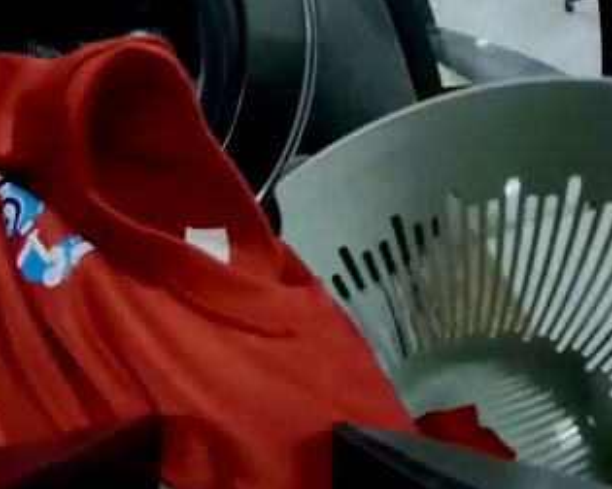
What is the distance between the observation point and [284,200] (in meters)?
0.162

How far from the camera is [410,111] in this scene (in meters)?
0.154

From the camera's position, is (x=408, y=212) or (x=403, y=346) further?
(x=403, y=346)

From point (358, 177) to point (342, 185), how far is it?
0.010 meters

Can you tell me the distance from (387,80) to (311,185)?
18.6 centimetres

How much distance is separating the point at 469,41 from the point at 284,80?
3.001ft

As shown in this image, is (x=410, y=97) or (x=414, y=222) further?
(x=410, y=97)

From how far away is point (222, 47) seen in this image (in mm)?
220

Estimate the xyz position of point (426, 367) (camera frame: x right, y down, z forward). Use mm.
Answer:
(143, 138, 318)

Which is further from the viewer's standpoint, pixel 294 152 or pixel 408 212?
pixel 294 152

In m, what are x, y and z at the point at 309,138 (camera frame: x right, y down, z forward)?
(0.006, -0.104, 0.286)

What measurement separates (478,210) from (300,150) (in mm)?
171

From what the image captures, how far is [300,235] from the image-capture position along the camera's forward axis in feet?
0.575

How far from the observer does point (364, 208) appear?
18.4cm

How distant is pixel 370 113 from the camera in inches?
11.40

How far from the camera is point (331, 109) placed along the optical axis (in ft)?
0.903

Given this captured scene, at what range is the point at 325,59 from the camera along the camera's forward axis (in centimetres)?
24.5
